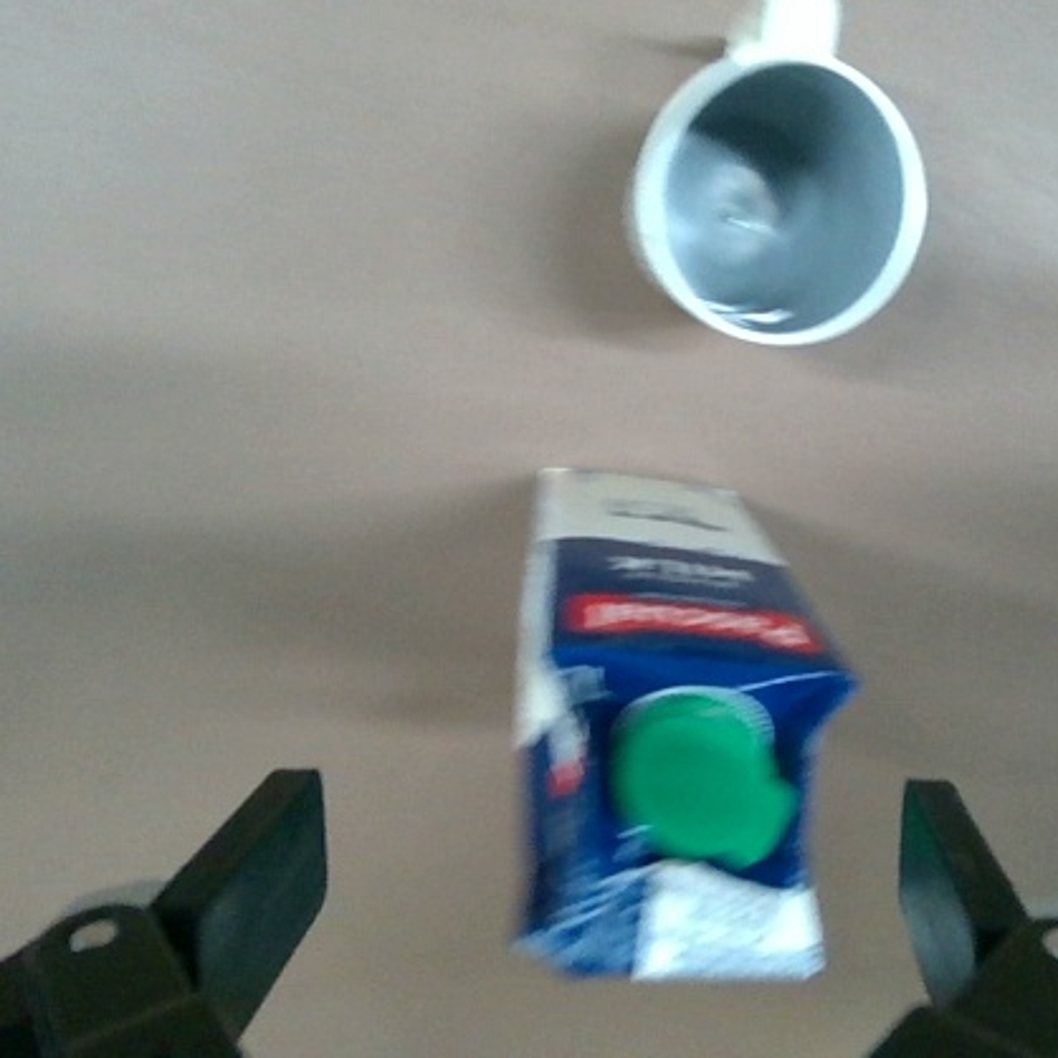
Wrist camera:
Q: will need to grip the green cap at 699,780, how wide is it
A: approx. 4.0 centimeters
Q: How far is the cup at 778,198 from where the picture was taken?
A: approx. 37.8 centimeters
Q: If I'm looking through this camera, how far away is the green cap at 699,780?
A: approx. 22.2 centimeters
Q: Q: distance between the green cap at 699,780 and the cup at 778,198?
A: approx. 23.6 centimeters
